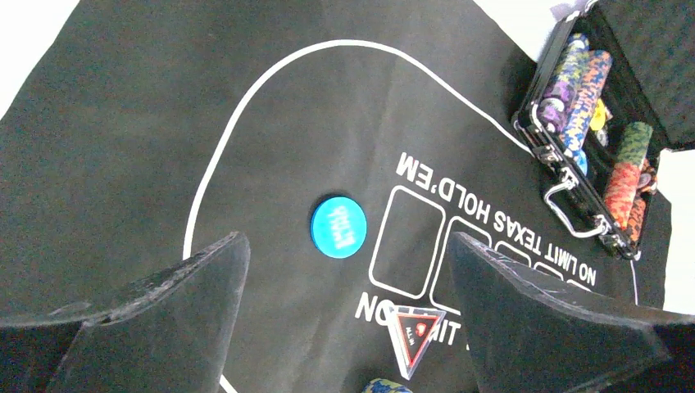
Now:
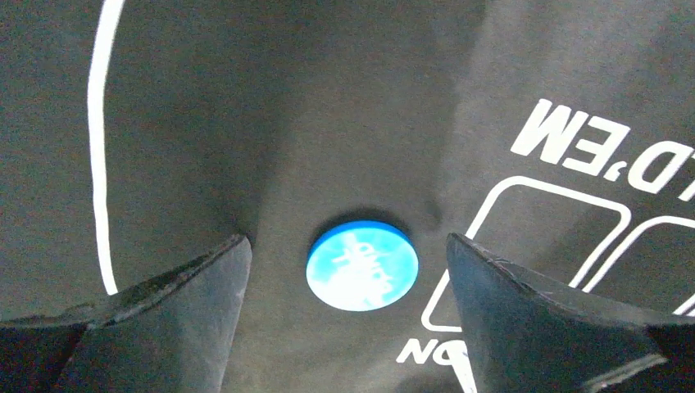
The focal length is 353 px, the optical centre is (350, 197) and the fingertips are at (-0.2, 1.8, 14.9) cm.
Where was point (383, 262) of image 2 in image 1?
[350, 221]
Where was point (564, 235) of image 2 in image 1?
[424, 219]
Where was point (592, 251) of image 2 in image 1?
[437, 232]
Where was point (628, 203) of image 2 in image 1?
[442, 205]
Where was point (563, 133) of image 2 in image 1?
[412, 168]
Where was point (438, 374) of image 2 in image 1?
[378, 336]
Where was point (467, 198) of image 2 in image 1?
[382, 192]
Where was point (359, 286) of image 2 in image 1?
[339, 237]
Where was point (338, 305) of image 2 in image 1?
[327, 253]
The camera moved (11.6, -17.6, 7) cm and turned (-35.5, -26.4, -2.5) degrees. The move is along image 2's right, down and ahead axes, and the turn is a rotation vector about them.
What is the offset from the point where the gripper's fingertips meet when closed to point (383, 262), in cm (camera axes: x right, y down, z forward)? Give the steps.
Match in image 1: (350, 221)
Lens distortion: small
Corrected for the turn = (350, 221) rotated by (35.5, 26.4, 2.5) degrees = (554, -34)
Parallax in y = -34 - 262 = -296 px
Pixels from centre = -34 - 197 = -231 px
Depth = (focal length * move down - pixels from centre * move ahead) / parallax = (353 * (-17.6) - (-231) * 7) / (-296) = (-6212.8 - (-1617)) / (-296) = -4595.8 / (-296) = 15.5 cm
Right of the camera = (x - centre x) * depth / focal length = (383 - 350) * 15.5 / 353 = 1.4 cm
Down from the camera = (y - centre y) * depth / focal length = (262 - 197) * 15.5 / 353 = 2.9 cm
Offset = (right, down, depth) - fingertips = (1.4, 2.9, 15.5) - (-0.2, 1.8, 14.9) = (1.6, 1.1, 0.6) cm
Between the fingers? maybe
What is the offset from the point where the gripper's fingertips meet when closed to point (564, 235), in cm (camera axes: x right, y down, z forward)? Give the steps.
Match in image 1: (424, 219)
Lens distortion: small
Corrected for the turn = (424, 219) rotated by (35.5, 26.4, 2.5) degrees = (680, -48)
Parallax in y = -48 - 235 = -283 px
Pixels from centre = -48 - 197 = -245 px
Depth = (focal length * move down - pixels from centre * move ahead) / parallax = (353 * (-17.6) - (-245) * 7) / (-283) = (-6212.8 - (-1715)) / (-283) = -4497.8 / (-283) = 15.9 cm
Right of the camera = (x - centre x) * depth / focal length = (564 - 350) * 15.9 / 353 = 9.6 cm
Down from the camera = (y - centre y) * depth / focal length = (235 - 197) * 15.9 / 353 = 1.7 cm
Offset = (right, down, depth) - fingertips = (9.6, 1.7, 15.9) - (-0.2, 1.8, 14.9) = (9.8, -0.1, 1.0) cm
Between the fingers? no
